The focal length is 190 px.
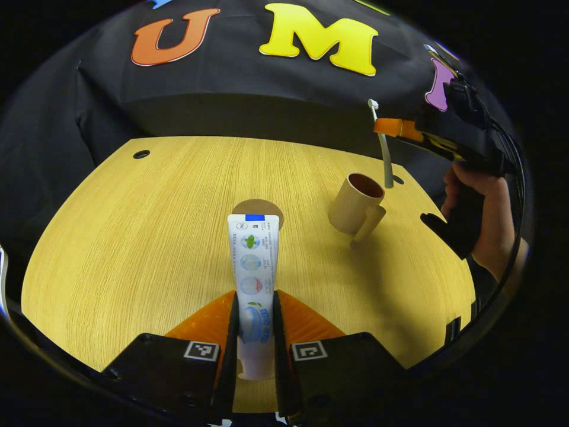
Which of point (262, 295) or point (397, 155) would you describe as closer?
point (262, 295)

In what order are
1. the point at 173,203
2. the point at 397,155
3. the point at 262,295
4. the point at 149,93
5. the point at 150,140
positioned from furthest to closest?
the point at 397,155, the point at 150,140, the point at 149,93, the point at 173,203, the point at 262,295

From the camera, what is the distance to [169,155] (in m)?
0.424

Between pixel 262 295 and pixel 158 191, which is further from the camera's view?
pixel 158 191

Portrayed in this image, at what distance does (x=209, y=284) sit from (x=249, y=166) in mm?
319

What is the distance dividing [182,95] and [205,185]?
365 millimetres

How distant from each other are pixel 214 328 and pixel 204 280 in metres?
0.156

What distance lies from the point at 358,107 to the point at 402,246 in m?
0.482

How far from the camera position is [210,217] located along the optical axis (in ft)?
0.991

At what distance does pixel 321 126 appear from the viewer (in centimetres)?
54.7

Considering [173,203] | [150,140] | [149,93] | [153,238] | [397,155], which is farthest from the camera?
[397,155]

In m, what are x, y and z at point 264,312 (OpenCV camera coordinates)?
(-0.012, 0.078, 0.116)

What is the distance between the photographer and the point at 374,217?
264mm

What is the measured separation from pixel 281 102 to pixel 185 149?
32.0 cm

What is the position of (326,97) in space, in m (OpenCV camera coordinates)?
(0.142, -0.396, 0.467)

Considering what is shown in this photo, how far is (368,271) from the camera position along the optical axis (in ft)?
0.924

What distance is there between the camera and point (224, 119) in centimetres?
49.4

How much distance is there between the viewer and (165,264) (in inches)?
8.68

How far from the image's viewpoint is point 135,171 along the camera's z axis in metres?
0.352

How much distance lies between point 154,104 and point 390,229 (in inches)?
29.75

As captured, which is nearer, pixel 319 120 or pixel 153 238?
pixel 153 238

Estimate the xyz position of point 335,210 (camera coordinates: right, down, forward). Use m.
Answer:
(0.091, -0.007, 0.328)

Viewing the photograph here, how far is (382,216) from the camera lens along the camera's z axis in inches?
10.22
